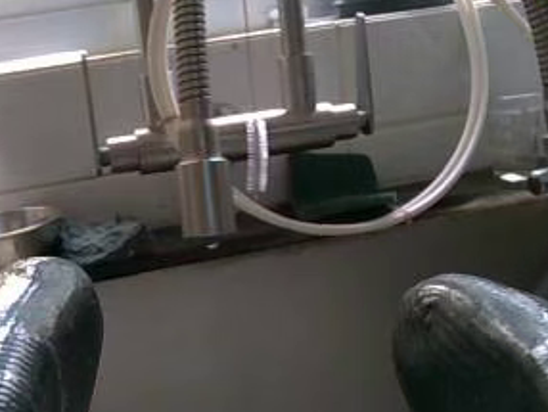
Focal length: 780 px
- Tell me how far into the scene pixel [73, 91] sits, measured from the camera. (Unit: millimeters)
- 514 millimeters
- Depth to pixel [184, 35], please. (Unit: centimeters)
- 32.4 centimeters
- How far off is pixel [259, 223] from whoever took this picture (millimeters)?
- 516 millimeters
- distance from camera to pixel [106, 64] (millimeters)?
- 510 millimeters
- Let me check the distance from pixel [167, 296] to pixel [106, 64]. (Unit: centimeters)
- 16.0 centimeters
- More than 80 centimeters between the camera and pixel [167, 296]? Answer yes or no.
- no
